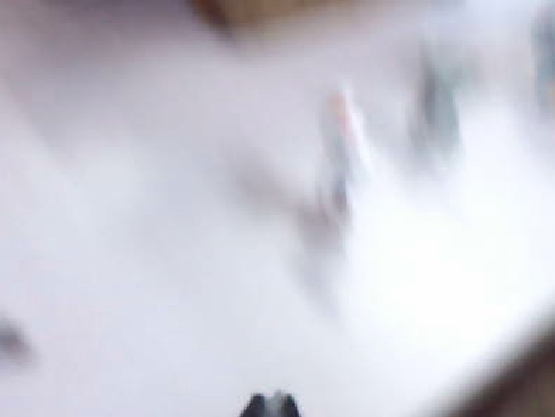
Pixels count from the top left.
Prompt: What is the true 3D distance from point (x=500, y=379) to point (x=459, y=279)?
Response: They're about 0.040 metres apart.

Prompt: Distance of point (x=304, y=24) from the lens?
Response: That's 0.385 metres.

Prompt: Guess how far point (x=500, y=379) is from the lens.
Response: It's roughly 0.227 metres from the lens.

